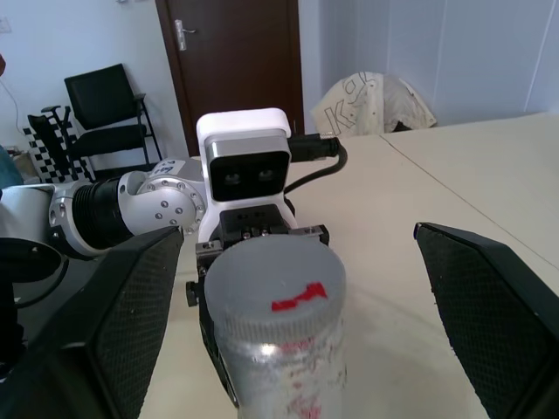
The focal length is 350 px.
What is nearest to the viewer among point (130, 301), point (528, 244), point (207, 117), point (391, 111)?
point (130, 301)

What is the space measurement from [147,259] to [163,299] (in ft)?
0.049

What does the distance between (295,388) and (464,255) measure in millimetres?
61

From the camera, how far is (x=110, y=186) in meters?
0.279

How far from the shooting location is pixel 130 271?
68 mm

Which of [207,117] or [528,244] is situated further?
[528,244]

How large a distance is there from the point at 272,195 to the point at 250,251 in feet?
0.298

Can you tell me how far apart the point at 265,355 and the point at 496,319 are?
2.26 inches

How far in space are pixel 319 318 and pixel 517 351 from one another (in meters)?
0.045

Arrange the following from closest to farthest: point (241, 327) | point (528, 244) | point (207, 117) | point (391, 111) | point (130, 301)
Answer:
1. point (130, 301)
2. point (241, 327)
3. point (207, 117)
4. point (528, 244)
5. point (391, 111)

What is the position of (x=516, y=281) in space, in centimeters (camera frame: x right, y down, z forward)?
(4.6, 1.4, 6.5)

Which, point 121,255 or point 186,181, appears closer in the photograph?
point 121,255

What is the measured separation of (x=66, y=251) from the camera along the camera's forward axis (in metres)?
0.288

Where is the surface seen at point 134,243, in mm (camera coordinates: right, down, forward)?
(-32, 9, 80)

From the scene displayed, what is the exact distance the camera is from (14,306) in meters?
0.313

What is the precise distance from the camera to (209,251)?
0.195 metres

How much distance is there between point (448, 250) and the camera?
0.084 meters

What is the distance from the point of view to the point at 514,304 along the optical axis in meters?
0.062

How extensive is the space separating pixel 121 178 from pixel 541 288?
0.283 meters

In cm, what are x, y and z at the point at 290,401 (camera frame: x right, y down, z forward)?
(0.5, 5.9, 10.4)

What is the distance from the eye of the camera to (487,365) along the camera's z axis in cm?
6.9

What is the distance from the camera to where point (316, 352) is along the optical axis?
0.097 metres

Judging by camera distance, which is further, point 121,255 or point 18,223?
point 18,223
